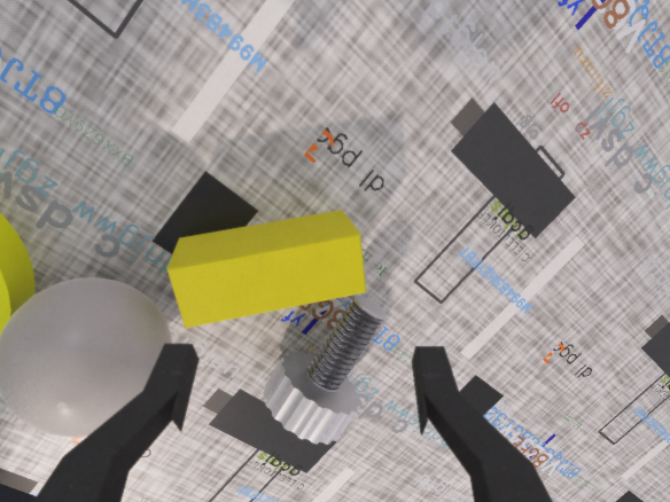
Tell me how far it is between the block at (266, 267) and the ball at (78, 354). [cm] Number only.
7.6
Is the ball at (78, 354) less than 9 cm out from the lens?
No
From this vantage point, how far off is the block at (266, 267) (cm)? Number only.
18.0
